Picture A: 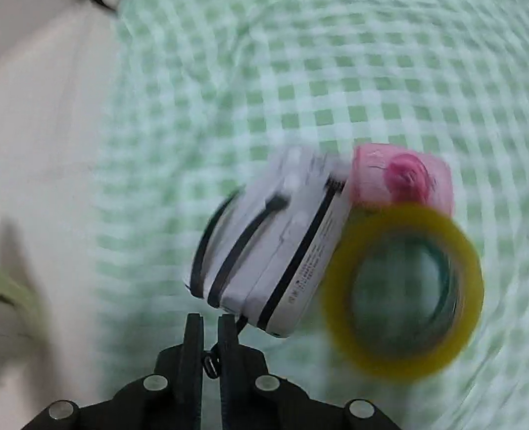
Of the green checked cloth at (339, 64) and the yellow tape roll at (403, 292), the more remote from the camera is the green checked cloth.
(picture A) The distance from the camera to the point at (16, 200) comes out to 313 millimeters.
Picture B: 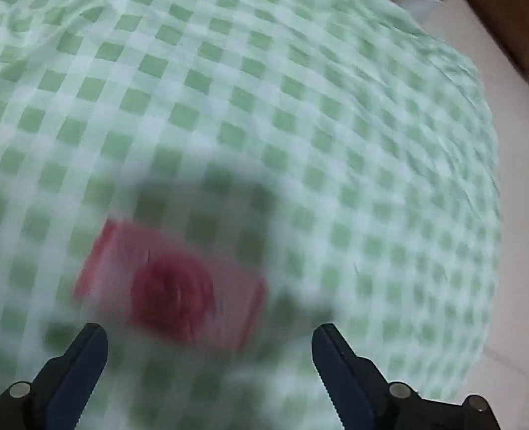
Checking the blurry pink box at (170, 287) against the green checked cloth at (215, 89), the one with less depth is the blurry pink box.
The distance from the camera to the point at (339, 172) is 159 millimeters.
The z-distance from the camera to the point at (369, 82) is 179 millimeters.
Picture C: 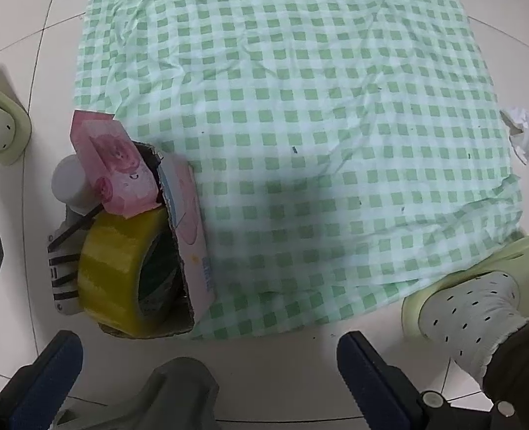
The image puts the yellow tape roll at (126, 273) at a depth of 173 millimeters.
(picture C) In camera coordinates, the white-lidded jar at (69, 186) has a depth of 178 millimeters.
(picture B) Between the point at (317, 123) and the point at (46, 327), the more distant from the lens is the point at (317, 123).
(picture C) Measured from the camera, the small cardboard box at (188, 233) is 244 millimeters away.
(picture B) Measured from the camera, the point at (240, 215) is 135 millimeters away.
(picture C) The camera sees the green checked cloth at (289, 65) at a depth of 312 millimeters.
